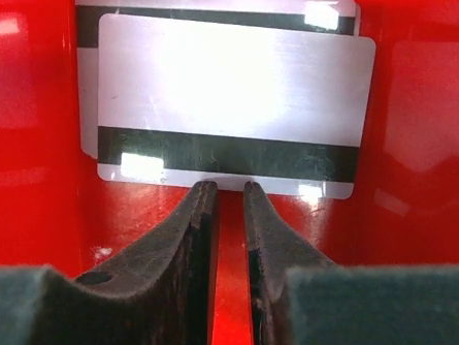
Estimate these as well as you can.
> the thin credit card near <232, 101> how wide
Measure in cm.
roughly 5.1 centimeters
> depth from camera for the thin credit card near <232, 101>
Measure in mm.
roughly 137 millimeters
